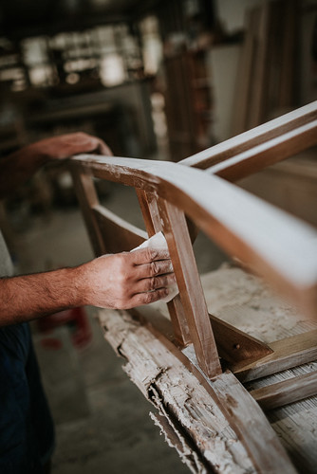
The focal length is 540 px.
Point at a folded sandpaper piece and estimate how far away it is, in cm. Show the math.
Position in the image: (159, 246)
Endpoints: (152, 236), (172, 299)
Size in the image = sqrt((172 - 152)**2 + (299 - 236)**2) = 66 px
Actual size ~ 9.5 cm
Distance = focal length * actual size / size in the image = 540 * 9.5 / 66 = 77.7 cm
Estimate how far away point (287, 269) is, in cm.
49.4
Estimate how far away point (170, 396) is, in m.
0.814
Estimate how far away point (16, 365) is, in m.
1.011
